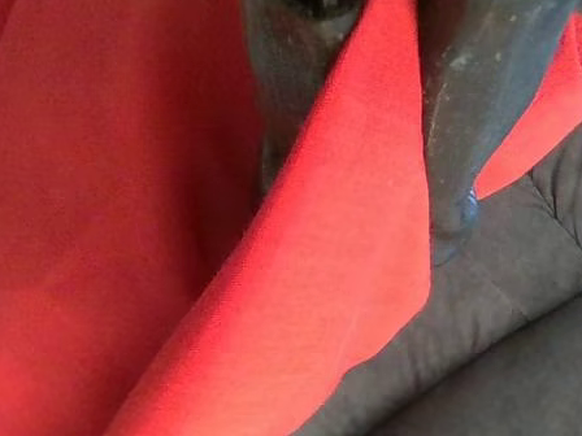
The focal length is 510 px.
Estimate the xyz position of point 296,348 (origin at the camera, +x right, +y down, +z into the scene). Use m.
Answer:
(0.001, 0.016, 0.063)

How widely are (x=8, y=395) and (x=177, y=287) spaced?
37 millimetres

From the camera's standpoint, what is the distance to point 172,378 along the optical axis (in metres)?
0.063

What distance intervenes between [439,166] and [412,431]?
513mm

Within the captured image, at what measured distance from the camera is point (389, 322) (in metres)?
0.081

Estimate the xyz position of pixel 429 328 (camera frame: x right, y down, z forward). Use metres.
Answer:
(0.152, 0.123, 0.547)

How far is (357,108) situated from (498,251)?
0.555 m

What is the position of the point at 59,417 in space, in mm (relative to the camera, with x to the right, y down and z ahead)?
(-41, 35, 91)

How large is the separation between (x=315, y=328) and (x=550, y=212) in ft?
1.932

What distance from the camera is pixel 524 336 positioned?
1.742ft

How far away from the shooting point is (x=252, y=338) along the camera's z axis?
0.197ft

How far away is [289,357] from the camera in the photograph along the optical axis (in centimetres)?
6.3

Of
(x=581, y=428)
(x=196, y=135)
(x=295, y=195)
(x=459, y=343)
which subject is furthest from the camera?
(x=459, y=343)

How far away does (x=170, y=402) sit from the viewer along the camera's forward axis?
0.208 feet

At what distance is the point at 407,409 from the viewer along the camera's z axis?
533mm

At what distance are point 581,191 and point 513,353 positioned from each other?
8.06 inches

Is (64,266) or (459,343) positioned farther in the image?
(459,343)

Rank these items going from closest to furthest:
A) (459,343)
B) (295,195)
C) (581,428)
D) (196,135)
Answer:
(295,195)
(196,135)
(581,428)
(459,343)

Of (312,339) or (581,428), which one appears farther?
(581,428)

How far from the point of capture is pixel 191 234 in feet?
0.284

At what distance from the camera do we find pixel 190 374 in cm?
6.2

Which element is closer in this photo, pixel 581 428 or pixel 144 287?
pixel 144 287

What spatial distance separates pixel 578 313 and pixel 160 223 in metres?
0.562
